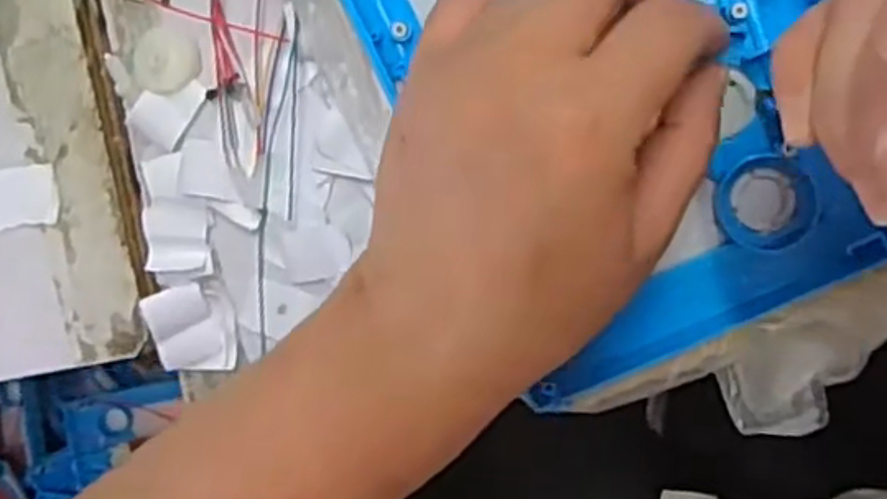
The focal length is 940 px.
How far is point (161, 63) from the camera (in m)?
0.335
